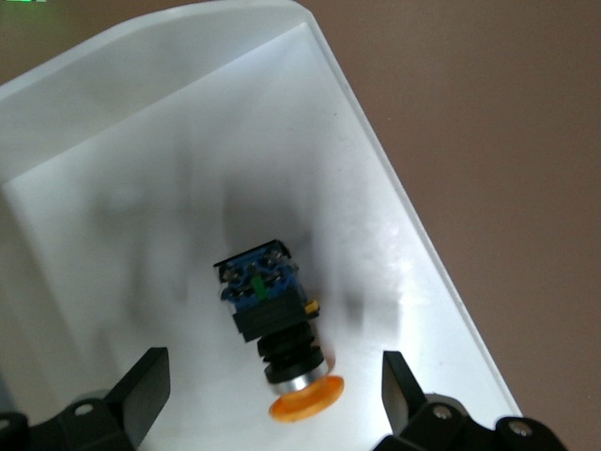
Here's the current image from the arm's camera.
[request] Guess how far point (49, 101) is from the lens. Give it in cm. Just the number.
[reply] 16.2
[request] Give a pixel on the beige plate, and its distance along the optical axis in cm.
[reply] not visible
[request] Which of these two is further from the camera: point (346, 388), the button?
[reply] point (346, 388)
